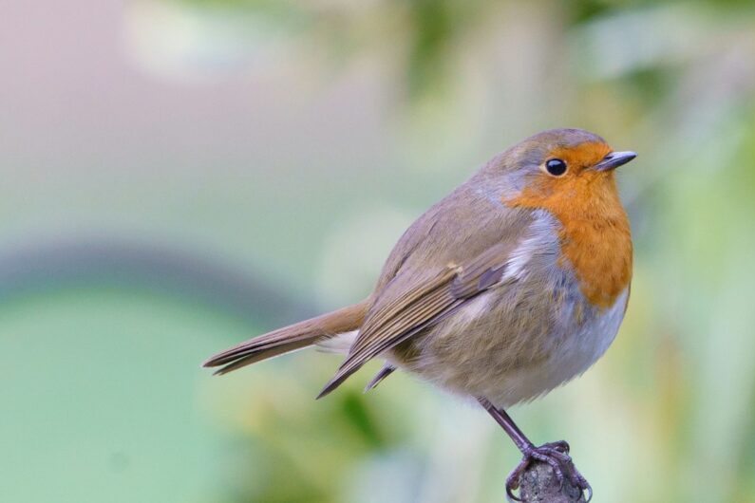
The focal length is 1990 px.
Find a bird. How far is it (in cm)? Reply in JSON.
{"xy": [493, 288], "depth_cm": 53.7}
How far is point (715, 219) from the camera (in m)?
0.532
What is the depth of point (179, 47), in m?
0.594
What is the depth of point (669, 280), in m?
0.537
